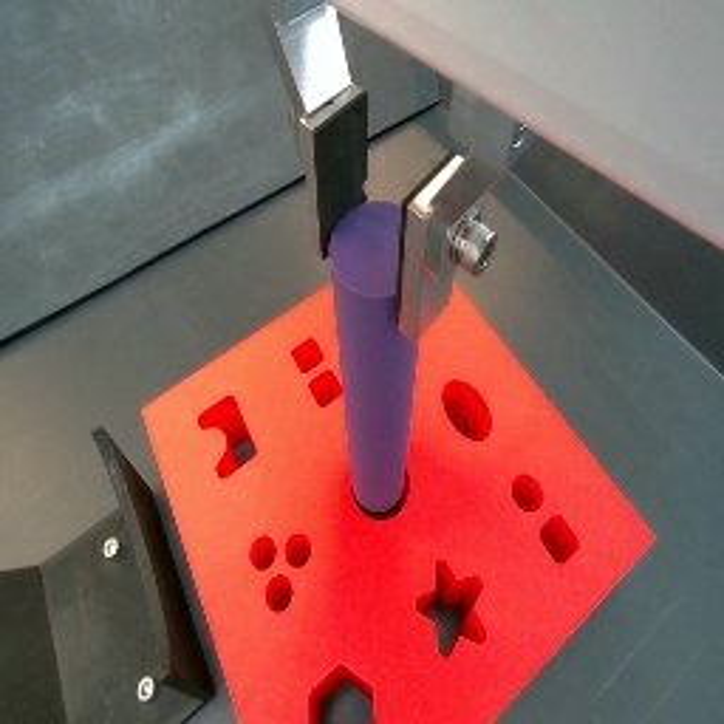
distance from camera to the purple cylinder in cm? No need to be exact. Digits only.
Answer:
16
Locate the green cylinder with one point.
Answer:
not visible
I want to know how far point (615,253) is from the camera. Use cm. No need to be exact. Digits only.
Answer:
39
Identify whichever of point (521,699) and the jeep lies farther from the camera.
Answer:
not in frame
